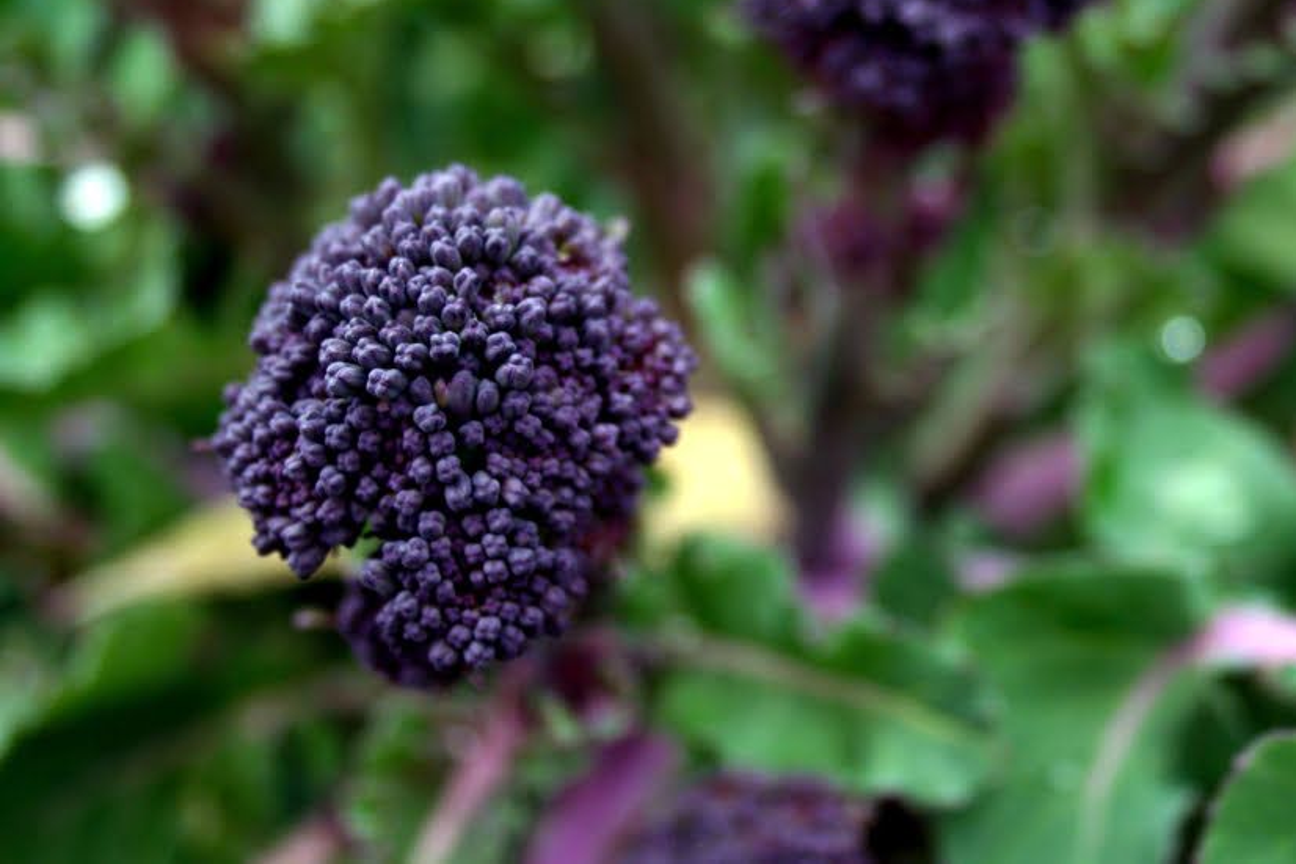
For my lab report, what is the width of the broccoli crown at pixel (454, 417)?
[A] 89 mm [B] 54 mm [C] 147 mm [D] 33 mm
B

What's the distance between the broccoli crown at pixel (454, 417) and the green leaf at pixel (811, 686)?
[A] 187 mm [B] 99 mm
B

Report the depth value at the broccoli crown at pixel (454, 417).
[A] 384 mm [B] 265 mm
B

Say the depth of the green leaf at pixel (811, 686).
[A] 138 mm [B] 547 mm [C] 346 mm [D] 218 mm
C

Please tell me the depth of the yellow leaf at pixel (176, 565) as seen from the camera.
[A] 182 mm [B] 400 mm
B

